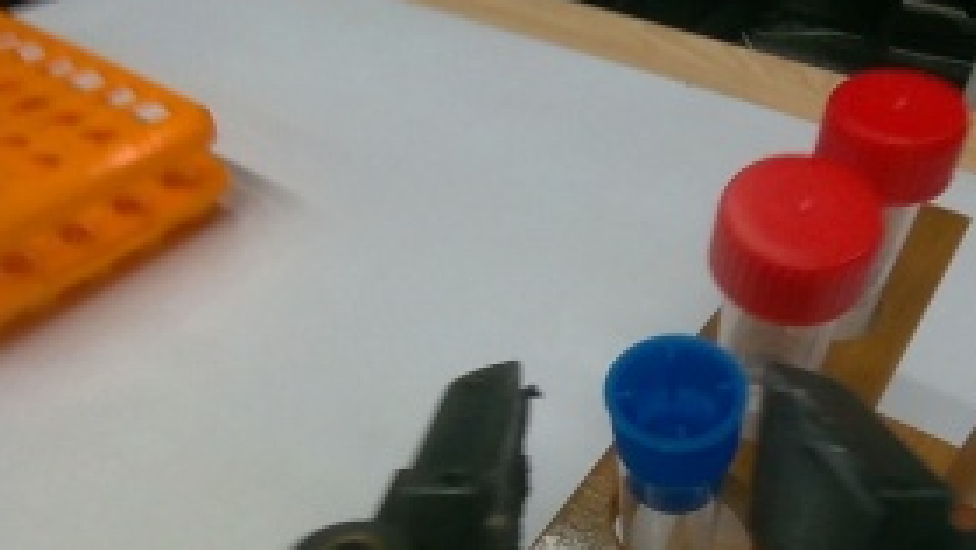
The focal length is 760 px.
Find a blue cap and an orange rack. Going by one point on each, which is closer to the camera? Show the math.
Blue cap: at (676, 380), depth ≈ 7.8 cm
Orange rack: at (22, 166), depth ≈ 26.6 cm
Depths: 7.8 < 26.6
Closer: blue cap
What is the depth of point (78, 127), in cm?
28.3
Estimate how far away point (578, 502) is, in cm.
12.0
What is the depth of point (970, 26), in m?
1.847
